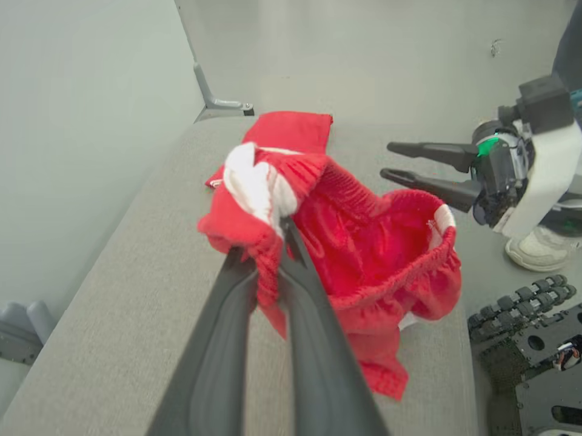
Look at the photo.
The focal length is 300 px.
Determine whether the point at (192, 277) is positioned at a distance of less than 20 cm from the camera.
No.
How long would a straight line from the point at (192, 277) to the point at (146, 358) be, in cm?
Around 10.1 cm, point to point.
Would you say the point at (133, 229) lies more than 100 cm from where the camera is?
No.
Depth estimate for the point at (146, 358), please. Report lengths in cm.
It's about 30.7 cm away.
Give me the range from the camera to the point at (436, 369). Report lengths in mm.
About 315 mm from the camera.
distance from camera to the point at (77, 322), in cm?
32.9 cm, roughly.
